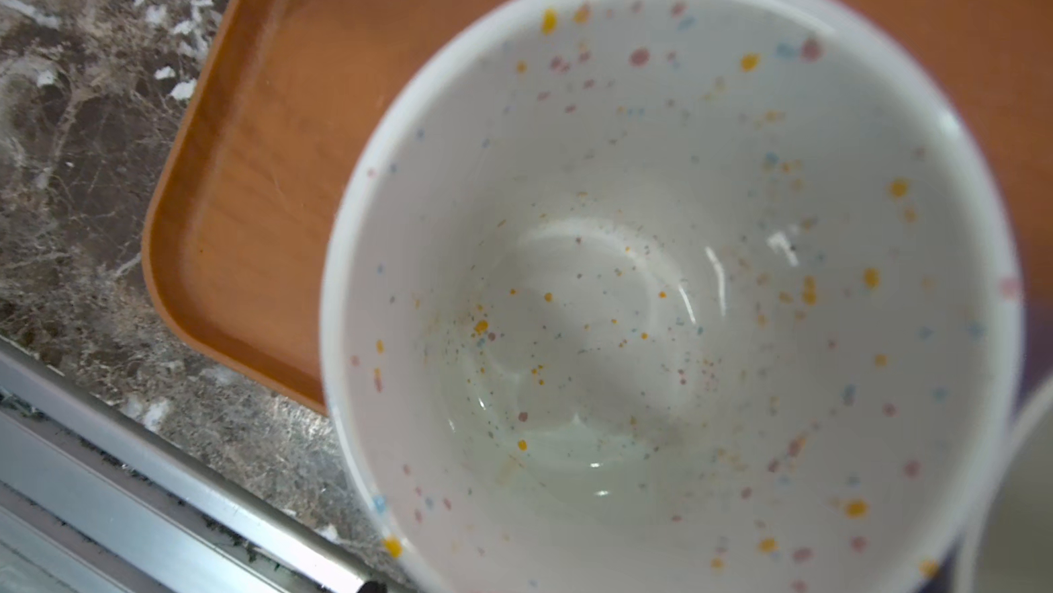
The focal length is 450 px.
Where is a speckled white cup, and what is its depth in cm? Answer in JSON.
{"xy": [671, 312], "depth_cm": 12.3}
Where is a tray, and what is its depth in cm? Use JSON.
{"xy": [1021, 23], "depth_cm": 14.2}
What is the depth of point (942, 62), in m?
0.144
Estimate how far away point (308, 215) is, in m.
0.161
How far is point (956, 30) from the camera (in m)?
0.143
